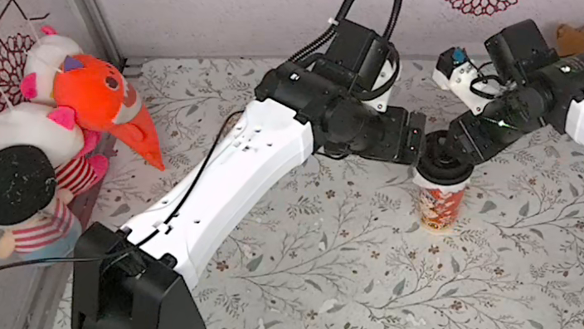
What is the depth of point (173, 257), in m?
0.468
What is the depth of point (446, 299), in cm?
92.7
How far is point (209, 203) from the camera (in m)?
0.499
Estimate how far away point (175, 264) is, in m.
0.467
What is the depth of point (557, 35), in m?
1.150
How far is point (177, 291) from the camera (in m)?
0.456
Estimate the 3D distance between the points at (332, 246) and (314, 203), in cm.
8.4
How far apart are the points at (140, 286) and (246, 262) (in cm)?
52.2
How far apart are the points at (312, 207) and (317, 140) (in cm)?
45.0
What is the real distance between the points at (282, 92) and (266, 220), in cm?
47.7
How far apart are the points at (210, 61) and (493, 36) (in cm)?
70.5
